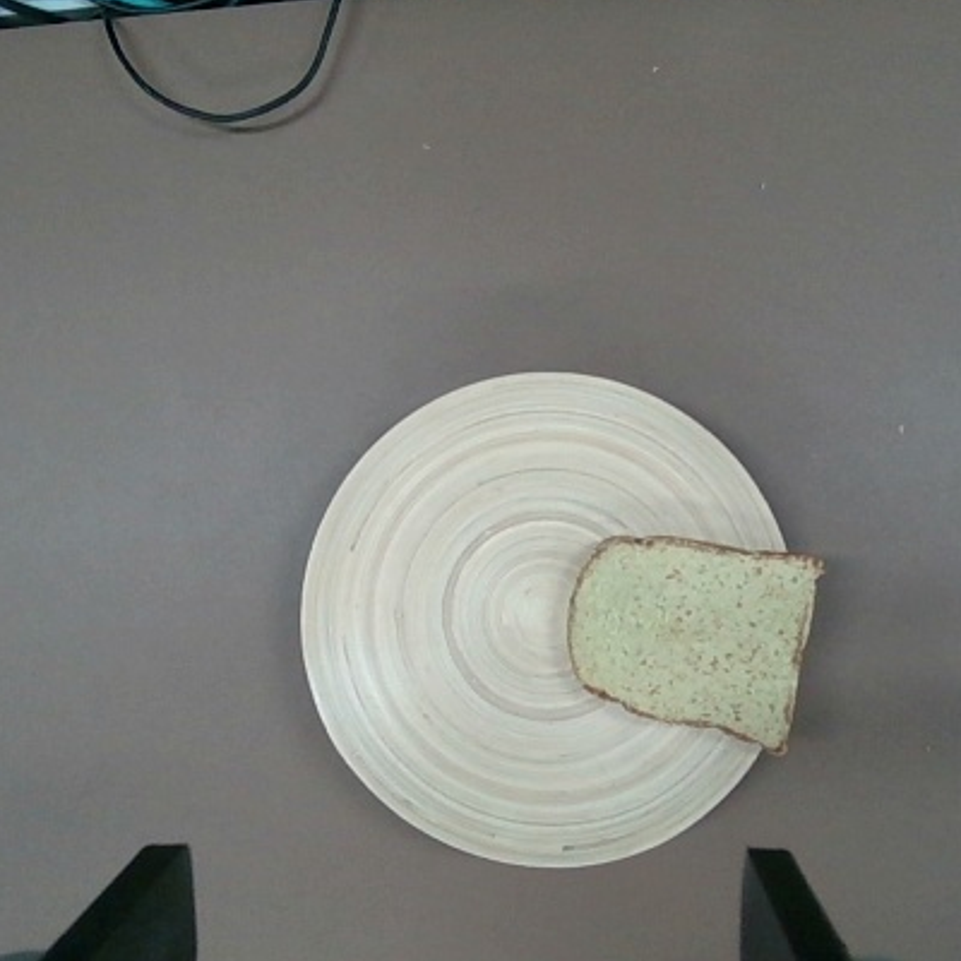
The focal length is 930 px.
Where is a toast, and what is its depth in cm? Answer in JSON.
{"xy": [693, 640], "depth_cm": 55.5}
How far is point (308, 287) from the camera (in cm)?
60.7
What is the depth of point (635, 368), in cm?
60.3
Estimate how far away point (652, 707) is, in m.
0.563
